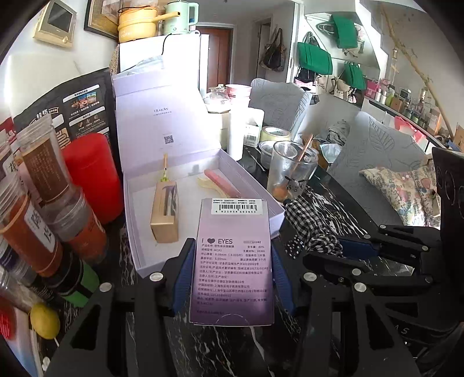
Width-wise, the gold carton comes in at 4cm.
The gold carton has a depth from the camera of 25cm.
